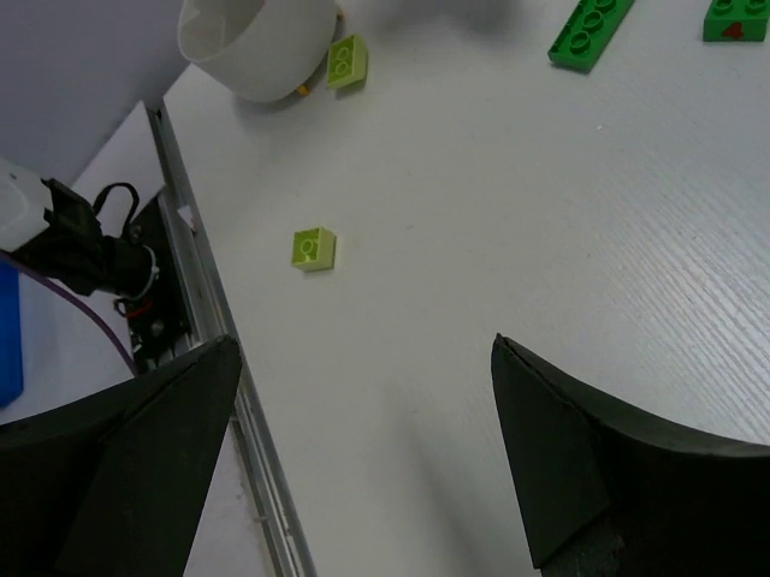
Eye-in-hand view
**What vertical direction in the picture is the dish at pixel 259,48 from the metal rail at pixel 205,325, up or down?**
up

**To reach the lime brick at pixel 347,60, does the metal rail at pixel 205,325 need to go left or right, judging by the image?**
right

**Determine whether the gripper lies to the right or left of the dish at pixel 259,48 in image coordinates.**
right

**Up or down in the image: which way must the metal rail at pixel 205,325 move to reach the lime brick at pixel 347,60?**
up

